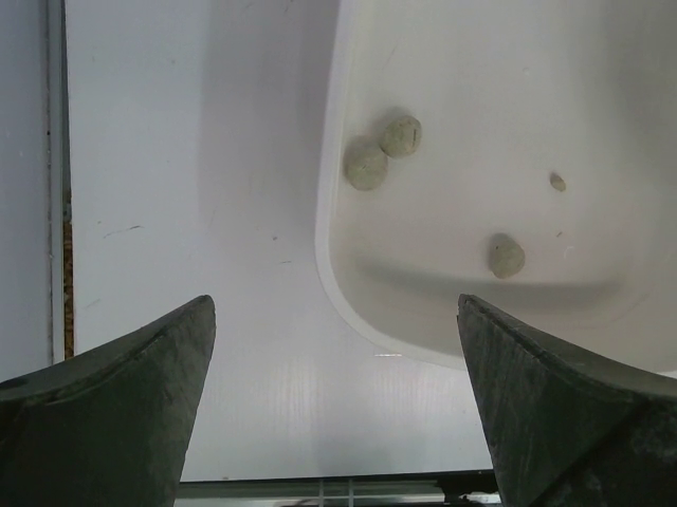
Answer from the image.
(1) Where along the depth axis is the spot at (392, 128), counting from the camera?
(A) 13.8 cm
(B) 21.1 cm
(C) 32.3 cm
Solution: C
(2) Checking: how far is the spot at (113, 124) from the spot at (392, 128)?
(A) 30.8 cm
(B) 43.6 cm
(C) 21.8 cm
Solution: C
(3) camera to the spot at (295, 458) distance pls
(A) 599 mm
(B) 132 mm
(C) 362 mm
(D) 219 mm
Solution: C
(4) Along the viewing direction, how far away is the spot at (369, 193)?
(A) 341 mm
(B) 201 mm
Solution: A
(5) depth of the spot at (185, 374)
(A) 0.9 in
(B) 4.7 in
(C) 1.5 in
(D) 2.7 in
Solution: B
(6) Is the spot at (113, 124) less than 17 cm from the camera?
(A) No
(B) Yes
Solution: A
